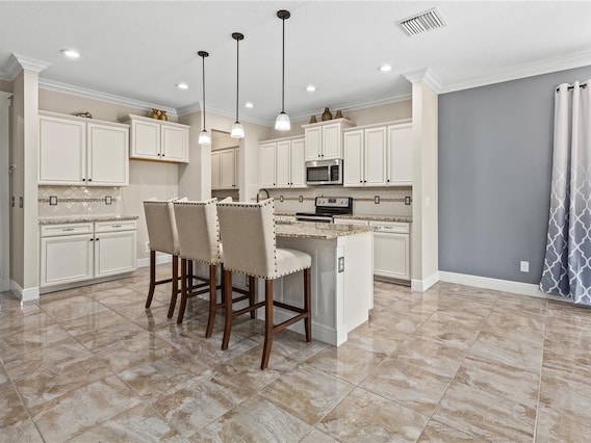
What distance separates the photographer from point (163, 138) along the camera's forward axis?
17.1ft

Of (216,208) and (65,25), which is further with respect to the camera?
(65,25)

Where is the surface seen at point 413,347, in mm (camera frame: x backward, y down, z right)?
(-2517, 942, 881)

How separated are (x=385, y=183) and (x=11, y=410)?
13.7ft

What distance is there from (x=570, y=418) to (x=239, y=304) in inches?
99.1

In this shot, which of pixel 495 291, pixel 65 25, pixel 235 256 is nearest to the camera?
pixel 235 256

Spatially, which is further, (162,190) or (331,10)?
(162,190)

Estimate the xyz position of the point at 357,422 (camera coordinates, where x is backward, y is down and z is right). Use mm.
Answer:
(-1680, 1000, 308)

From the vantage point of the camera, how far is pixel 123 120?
5.04 metres

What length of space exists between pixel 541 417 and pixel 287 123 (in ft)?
8.53

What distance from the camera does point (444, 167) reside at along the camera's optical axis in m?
4.42

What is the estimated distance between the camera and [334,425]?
5.43ft

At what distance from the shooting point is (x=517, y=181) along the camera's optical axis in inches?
153

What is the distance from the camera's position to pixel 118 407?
71.0 inches

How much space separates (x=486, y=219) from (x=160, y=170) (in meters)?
4.88

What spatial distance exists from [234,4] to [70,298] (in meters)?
3.43

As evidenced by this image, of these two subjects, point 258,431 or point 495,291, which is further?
point 495,291

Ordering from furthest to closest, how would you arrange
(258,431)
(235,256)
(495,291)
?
(495,291), (235,256), (258,431)

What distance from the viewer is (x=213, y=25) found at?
9.65ft

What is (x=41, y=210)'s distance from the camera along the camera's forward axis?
436 cm

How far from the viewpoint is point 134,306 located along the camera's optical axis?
3.49 meters

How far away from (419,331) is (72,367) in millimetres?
2572

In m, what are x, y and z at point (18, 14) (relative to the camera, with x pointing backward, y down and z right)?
(-2.78, -1.69, -2.26)
